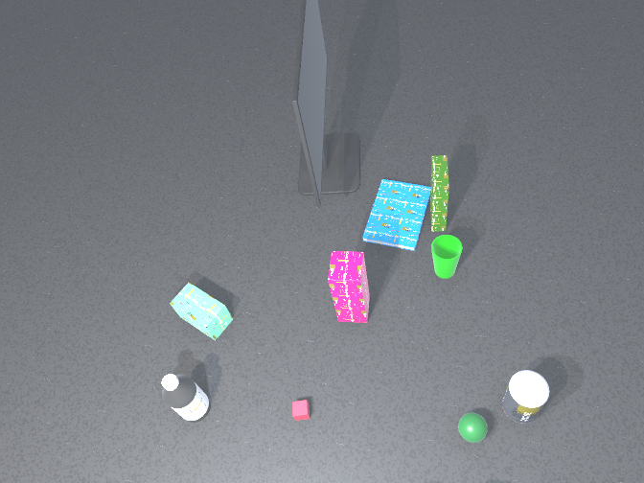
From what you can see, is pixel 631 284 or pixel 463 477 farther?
pixel 631 284

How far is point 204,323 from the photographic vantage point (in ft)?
4.20

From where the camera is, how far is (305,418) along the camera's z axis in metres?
1.20

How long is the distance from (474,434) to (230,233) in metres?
0.79

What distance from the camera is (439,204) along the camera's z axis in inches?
52.34

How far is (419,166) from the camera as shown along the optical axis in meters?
1.55

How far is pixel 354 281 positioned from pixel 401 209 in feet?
1.23

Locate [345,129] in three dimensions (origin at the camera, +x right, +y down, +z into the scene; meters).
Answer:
(0.069, -0.330, 1.664)

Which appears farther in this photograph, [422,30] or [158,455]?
[422,30]

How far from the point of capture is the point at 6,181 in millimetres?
1733

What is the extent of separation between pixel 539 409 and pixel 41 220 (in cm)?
138.5

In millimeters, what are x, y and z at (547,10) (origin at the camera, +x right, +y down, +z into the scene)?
(746, -765, 1847)

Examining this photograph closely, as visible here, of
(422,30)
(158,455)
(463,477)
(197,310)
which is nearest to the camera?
(463,477)

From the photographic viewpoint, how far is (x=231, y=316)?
1.35 m

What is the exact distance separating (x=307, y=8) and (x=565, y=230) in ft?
2.66

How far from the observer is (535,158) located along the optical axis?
4.950ft

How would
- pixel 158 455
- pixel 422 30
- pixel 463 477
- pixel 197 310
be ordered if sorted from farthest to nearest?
pixel 422 30, pixel 197 310, pixel 158 455, pixel 463 477

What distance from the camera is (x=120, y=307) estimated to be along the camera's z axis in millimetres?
1425

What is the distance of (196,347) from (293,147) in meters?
0.65

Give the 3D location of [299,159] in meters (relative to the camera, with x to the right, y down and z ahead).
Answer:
(-0.065, -0.235, 1.622)

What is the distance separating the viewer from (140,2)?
219.0cm

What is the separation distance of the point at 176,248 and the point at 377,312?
56.5 centimetres
